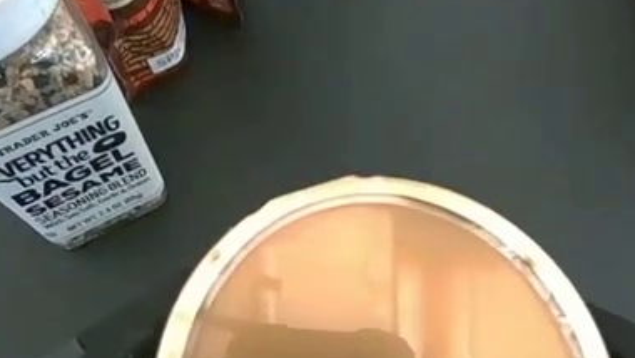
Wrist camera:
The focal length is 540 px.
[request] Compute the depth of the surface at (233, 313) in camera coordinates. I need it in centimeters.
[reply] 7.5cm
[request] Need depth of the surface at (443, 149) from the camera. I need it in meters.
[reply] 0.209m
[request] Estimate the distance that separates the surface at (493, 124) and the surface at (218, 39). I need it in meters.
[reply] 0.116m
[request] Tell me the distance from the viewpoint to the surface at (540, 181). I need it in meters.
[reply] 0.205m
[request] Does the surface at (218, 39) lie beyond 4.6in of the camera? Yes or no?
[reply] Yes
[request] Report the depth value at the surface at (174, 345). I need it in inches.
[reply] 2.8in
